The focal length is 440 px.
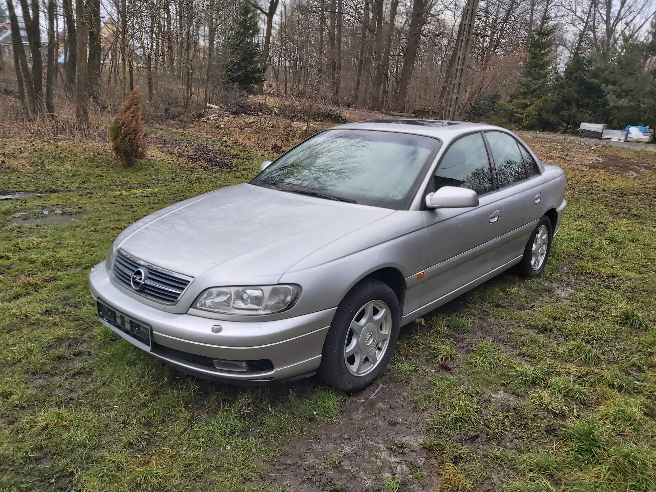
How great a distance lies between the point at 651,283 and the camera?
453 centimetres

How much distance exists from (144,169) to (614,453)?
8817 millimetres

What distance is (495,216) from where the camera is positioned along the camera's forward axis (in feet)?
11.9

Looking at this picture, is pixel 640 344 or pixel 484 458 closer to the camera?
pixel 484 458

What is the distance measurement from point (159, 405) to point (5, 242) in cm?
348

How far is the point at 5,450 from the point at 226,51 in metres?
19.7

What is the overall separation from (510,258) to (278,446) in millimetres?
2839

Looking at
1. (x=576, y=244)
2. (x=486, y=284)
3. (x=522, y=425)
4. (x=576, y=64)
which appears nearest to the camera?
(x=522, y=425)

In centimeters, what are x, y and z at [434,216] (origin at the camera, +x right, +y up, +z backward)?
(73, 20, -304)

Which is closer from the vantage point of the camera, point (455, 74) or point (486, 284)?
point (486, 284)

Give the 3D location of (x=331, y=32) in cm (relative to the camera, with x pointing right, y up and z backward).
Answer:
(22, 1259, -2608)

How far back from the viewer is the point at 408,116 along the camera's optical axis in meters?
23.7

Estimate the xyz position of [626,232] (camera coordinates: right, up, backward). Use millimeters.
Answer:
(4332, 197, -6422)

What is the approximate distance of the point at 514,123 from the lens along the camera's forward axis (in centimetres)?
2373

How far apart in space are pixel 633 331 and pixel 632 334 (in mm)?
74

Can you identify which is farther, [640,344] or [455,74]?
[455,74]

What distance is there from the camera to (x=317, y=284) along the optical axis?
2.31m

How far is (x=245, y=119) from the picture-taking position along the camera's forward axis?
16.6 meters

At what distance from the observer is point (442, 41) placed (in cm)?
2772

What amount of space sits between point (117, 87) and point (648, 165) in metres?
16.4

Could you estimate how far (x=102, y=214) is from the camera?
596 centimetres

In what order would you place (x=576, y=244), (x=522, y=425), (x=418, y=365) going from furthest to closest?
1. (x=576, y=244)
2. (x=418, y=365)
3. (x=522, y=425)

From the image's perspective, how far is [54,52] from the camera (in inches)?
563
